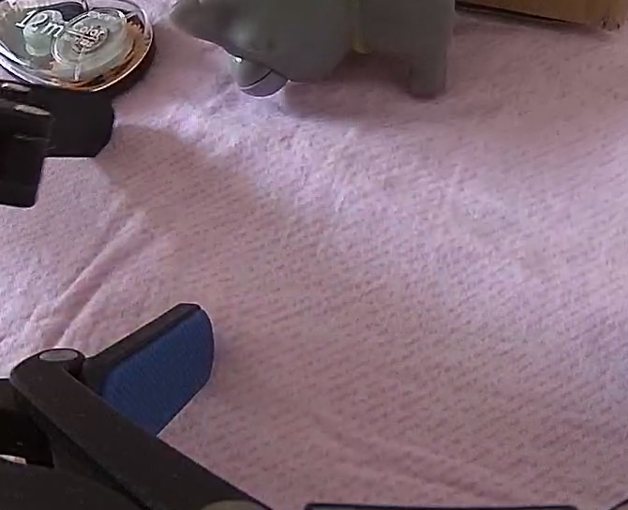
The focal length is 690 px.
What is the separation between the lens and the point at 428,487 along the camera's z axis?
13.8cm

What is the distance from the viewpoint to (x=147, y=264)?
0.175 metres

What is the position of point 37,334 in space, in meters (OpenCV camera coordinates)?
(-0.071, 0.022, 0.169)

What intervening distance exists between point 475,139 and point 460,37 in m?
0.040

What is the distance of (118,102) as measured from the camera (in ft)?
0.678

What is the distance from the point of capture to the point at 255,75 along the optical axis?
0.185 meters

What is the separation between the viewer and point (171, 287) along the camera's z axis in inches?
6.73

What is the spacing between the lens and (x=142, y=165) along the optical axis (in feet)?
0.631

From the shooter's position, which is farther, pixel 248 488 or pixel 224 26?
pixel 224 26

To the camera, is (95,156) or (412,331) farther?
(95,156)

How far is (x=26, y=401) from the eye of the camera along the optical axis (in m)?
0.085

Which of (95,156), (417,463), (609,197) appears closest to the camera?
(417,463)

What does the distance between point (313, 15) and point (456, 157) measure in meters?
0.053

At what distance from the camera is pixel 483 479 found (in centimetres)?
13.8

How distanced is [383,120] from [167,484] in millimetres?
139

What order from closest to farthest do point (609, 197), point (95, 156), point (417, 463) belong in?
point (417, 463) < point (609, 197) < point (95, 156)

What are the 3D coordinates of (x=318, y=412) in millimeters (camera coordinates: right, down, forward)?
(0, 34, 150)

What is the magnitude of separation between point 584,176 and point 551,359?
0.173 feet

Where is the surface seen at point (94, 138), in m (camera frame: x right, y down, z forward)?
(-0.063, -0.031, 0.190)

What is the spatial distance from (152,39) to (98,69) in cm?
2.1

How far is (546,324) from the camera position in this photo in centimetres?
15.3

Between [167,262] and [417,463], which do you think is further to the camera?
[167,262]

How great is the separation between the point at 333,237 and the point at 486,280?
3.9cm
